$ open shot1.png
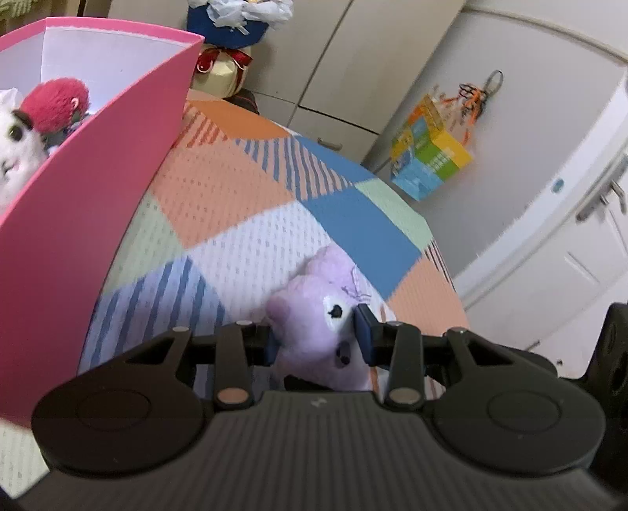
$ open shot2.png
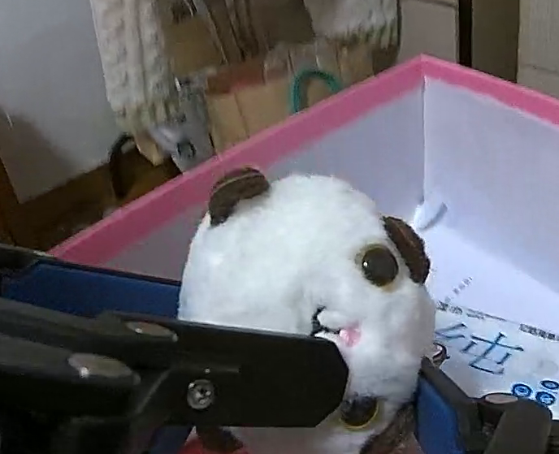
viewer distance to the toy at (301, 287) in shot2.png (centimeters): 12.3
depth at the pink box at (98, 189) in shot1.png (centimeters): 11.0
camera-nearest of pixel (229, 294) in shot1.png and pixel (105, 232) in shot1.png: pixel (105, 232) in shot1.png
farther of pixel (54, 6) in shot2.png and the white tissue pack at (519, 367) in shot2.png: pixel (54, 6) in shot2.png
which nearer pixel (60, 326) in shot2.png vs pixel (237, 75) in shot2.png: pixel (60, 326) in shot2.png
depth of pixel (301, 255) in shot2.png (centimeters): 12.5
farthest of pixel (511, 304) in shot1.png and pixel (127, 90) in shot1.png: pixel (511, 304) in shot1.png
